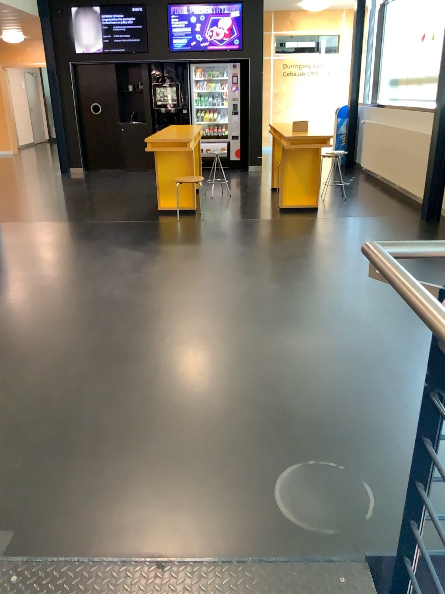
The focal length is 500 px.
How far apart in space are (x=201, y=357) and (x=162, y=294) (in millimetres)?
974

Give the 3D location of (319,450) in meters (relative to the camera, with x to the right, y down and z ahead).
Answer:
(0.39, 0.64, 1.98)

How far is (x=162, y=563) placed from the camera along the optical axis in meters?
1.52

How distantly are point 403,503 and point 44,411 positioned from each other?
1582mm

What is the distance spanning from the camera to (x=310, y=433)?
2078 mm

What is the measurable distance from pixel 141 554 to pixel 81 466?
0.48 meters

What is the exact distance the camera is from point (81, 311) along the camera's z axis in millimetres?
3320

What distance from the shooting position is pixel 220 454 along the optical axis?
6.45 ft

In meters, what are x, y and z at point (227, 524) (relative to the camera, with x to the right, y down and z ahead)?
(0.02, 0.78, 1.65)

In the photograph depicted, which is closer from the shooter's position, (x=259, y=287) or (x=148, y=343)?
(x=148, y=343)

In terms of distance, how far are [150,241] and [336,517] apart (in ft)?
11.7

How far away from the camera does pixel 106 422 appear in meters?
2.17

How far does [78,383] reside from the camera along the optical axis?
248cm

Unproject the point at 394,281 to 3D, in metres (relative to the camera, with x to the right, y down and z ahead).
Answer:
(0.34, -0.02, 0.98)

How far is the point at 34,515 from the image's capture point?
5.56ft

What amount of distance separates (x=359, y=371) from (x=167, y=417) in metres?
1.01

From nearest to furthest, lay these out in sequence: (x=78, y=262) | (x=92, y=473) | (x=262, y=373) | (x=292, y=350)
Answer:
1. (x=92, y=473)
2. (x=262, y=373)
3. (x=292, y=350)
4. (x=78, y=262)

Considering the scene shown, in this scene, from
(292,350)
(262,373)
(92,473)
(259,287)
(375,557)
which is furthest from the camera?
(259,287)

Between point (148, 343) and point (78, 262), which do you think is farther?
point (78, 262)

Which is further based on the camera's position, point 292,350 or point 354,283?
point 354,283

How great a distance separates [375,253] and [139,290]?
8.82ft

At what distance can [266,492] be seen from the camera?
178 centimetres

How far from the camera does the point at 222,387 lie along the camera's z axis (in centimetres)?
243
